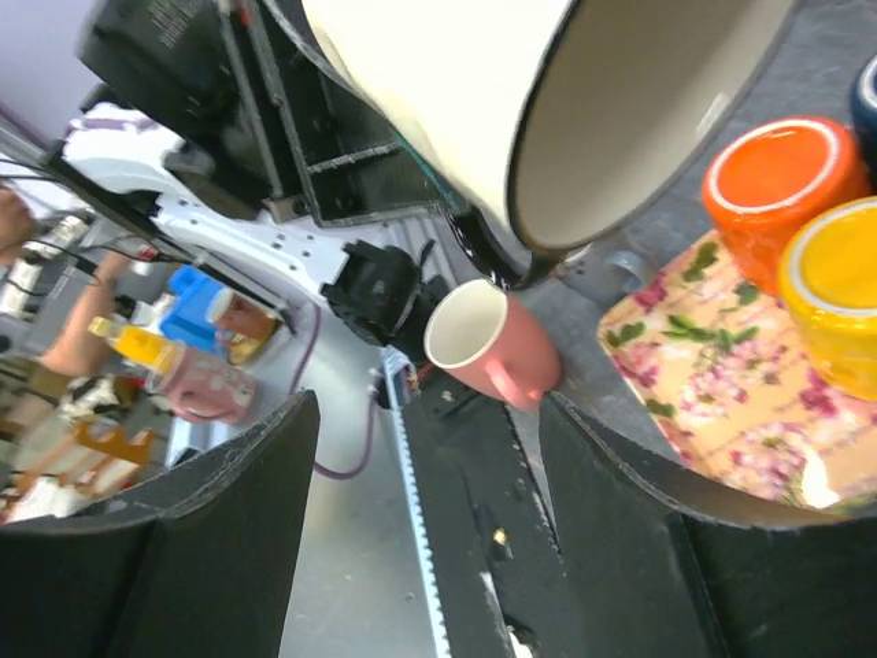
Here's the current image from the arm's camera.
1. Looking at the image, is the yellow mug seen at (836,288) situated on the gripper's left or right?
right
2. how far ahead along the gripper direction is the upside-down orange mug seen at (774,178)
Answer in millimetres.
194 mm
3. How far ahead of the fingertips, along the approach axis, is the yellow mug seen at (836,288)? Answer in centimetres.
10.6 cm
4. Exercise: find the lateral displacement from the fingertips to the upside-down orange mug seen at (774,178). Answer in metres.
0.207 m right
